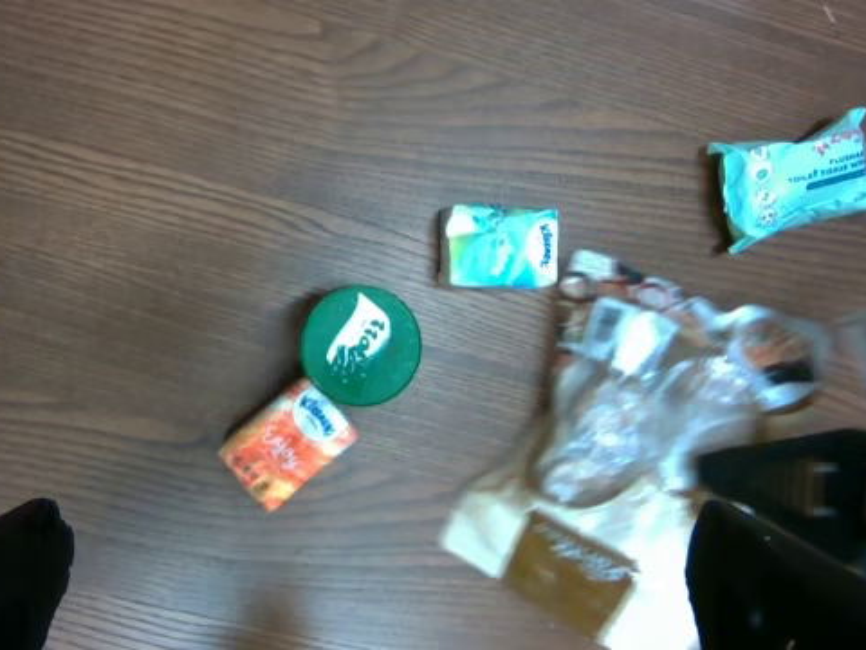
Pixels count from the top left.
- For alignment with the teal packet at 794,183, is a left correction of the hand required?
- no
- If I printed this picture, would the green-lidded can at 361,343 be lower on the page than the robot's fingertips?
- No.
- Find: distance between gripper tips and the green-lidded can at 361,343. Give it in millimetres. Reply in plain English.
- From the fingertips, the distance to the green-lidded can at 361,343 comes to 213 millimetres.
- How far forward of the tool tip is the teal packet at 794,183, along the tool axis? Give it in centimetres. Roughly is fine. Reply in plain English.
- Moving straight along its axis, the tool tip reaches the level of the teal packet at 794,183 after 32 centimetres.
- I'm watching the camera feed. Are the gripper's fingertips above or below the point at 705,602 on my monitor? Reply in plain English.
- In the picture, the gripper's fingertips are above the point at 705,602.
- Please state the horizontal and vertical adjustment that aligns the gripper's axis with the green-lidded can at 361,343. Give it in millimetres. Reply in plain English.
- The sideways and vertical offset from the gripper's axis to the green-lidded can at 361,343 is 5 millimetres right and 71 millimetres down.
